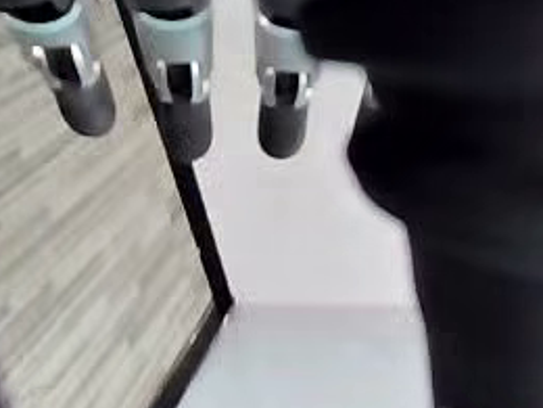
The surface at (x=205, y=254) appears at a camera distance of 1.26 metres.
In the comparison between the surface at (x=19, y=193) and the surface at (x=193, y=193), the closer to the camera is the surface at (x=19, y=193).
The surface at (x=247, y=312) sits 1.31 metres from the camera.
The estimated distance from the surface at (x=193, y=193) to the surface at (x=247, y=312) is 0.28 metres.
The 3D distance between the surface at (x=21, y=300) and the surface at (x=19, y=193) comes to 0.14 metres.
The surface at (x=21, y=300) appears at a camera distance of 0.81 metres.
